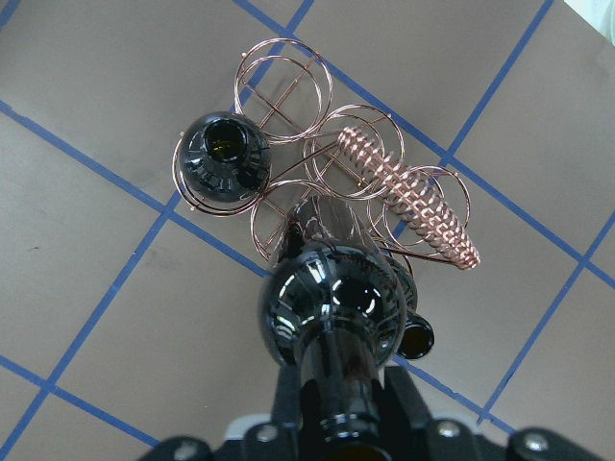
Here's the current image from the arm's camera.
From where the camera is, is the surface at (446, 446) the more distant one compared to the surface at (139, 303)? no
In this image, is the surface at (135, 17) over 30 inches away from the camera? no
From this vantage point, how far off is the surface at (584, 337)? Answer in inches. 23.4
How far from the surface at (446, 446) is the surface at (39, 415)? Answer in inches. 21.6
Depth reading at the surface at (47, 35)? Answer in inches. 18.3
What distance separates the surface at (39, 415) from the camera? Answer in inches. 19.9
